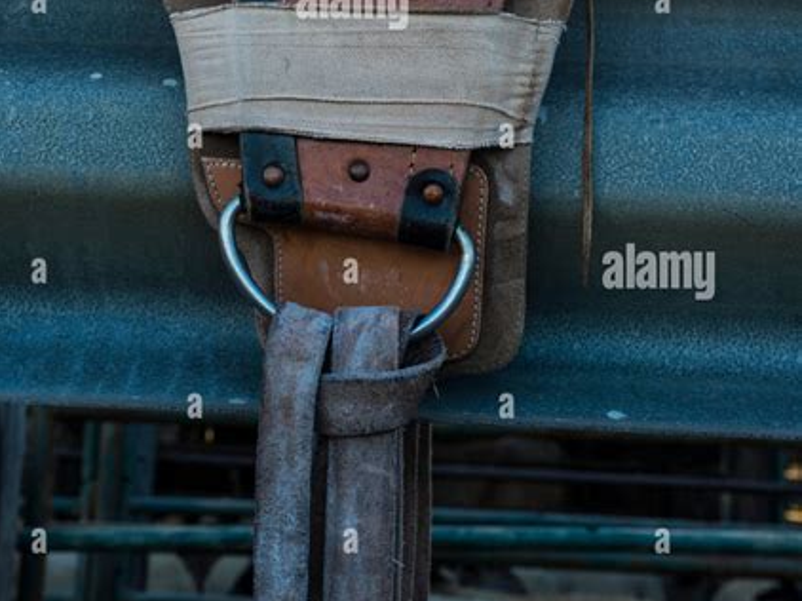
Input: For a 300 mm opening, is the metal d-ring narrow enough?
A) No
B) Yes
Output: B)
